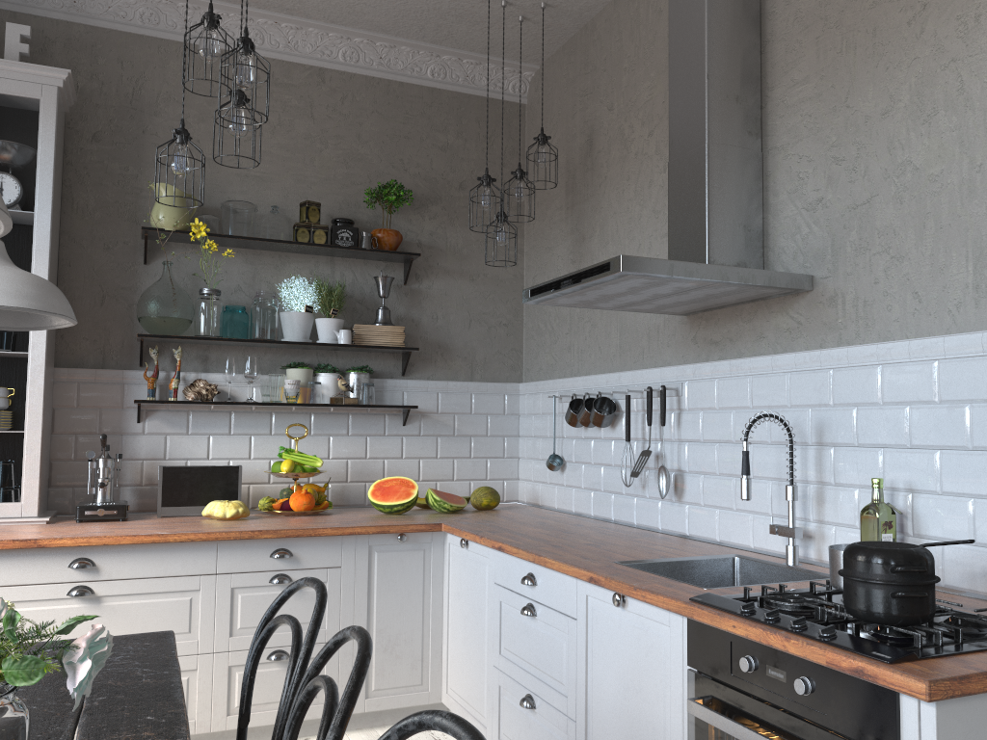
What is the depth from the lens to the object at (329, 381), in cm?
432.7
